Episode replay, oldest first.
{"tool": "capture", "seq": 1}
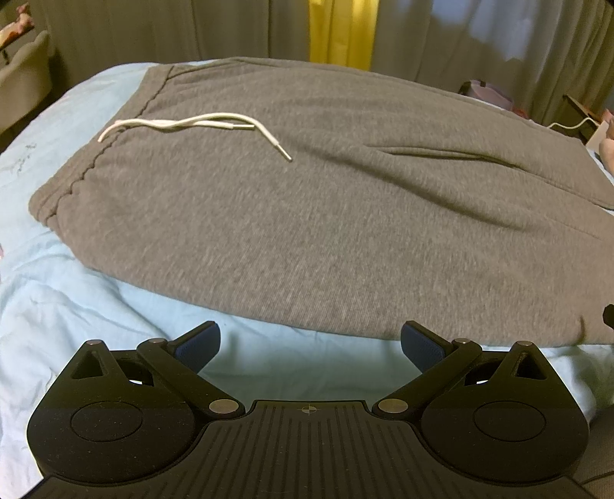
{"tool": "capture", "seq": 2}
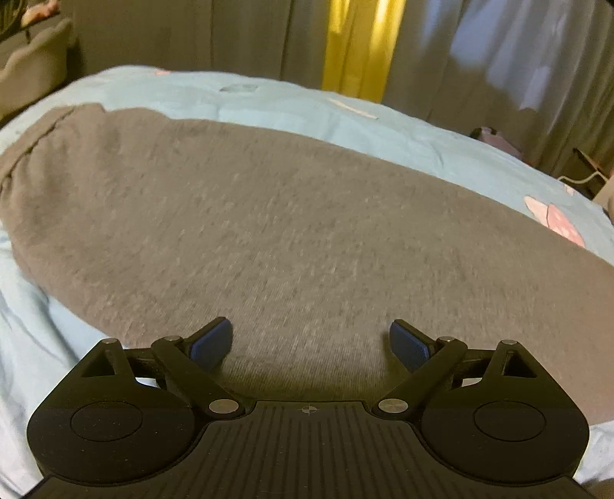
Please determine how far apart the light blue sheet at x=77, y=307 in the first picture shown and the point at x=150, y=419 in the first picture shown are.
18.4 cm
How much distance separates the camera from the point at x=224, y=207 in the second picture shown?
20.3 cm
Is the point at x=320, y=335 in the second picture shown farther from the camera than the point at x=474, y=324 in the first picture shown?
No
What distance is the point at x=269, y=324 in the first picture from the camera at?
18.8 cm
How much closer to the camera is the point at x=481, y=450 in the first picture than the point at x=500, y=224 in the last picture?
19.6 cm
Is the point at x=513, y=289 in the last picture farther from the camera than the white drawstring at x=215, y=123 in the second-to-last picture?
No
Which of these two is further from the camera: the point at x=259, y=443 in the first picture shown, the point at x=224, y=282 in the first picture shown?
The point at x=224, y=282 in the first picture shown
